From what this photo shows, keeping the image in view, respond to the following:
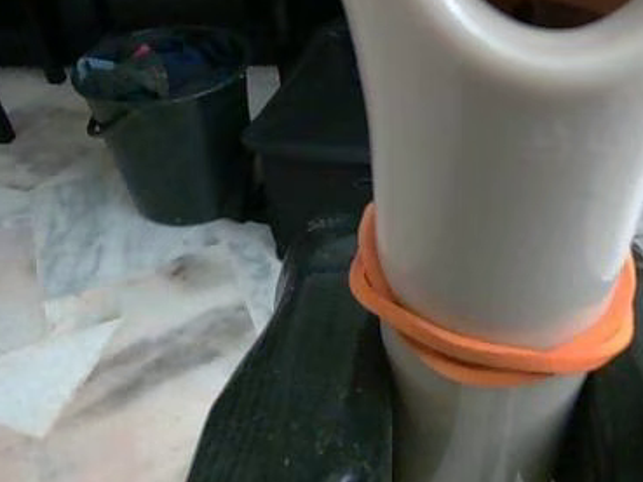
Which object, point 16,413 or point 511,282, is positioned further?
point 16,413

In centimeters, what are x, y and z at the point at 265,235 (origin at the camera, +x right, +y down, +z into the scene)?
(-8.9, -0.8, 118.7)

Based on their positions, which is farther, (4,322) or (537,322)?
(4,322)

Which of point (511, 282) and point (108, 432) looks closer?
point (511, 282)

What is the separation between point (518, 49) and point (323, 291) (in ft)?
0.103

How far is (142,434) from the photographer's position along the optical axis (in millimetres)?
944

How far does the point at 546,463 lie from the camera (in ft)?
0.236

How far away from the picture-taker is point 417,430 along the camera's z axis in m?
0.069

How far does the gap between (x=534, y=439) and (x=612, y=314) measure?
0.050ft

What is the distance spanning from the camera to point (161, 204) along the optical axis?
119.7 centimetres

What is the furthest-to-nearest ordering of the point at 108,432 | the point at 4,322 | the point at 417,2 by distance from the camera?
1. the point at 4,322
2. the point at 108,432
3. the point at 417,2

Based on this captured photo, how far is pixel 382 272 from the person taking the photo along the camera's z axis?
0.061 m

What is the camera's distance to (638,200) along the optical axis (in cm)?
5.5

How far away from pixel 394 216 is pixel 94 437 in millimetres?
974

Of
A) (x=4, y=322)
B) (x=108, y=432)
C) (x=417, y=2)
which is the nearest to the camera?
(x=417, y=2)

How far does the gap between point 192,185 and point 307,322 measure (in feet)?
3.685

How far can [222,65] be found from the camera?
1.151 metres

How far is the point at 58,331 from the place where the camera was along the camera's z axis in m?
1.083

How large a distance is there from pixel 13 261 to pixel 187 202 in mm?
290

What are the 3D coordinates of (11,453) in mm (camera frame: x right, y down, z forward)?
(-386, 267, 953)

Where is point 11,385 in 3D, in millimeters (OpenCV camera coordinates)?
(-417, 196, 1025)

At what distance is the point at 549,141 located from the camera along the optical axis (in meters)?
0.055
